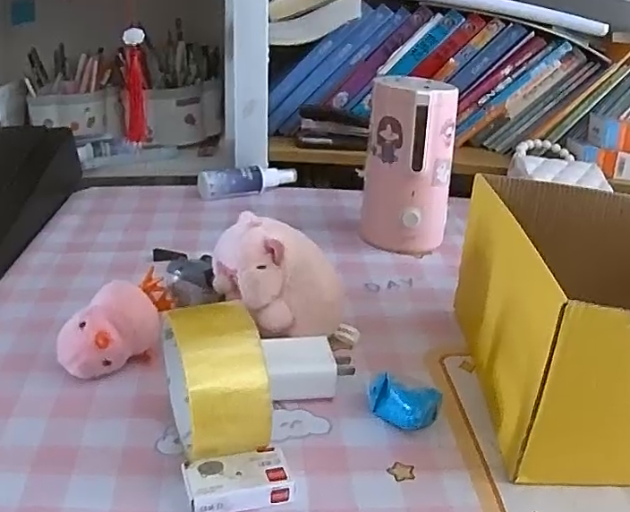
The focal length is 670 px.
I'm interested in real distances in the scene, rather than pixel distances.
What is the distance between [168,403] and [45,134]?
517mm

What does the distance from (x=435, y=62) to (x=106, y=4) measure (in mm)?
527

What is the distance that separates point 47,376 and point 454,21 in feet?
2.250

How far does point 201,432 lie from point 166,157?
2.142ft

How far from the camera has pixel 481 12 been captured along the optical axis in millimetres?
842

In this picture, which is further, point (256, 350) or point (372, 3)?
point (372, 3)

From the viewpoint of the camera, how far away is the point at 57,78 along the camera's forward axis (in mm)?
944

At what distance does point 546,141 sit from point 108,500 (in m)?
0.762

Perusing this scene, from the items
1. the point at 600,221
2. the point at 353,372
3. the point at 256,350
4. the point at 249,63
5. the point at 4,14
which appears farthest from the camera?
the point at 4,14

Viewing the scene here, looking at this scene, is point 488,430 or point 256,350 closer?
point 256,350

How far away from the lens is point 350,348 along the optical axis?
490mm

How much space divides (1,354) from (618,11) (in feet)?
3.199

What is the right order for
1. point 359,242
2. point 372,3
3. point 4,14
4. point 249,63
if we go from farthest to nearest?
point 4,14 > point 372,3 > point 249,63 > point 359,242

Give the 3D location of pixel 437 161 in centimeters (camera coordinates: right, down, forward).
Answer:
(11.6, -9.2, 62.8)

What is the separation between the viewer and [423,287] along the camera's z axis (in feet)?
1.938

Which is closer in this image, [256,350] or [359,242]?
[256,350]

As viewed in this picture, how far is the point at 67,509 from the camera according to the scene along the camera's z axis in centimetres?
32.0

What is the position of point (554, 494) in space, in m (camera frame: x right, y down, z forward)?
(0.142, 0.133, 0.355)

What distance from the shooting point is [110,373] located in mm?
438

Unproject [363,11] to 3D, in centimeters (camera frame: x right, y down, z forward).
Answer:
(6.8, -32.6, 84.4)

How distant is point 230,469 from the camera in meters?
0.339

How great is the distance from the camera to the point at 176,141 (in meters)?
0.957

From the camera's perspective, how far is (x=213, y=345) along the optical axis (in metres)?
0.335
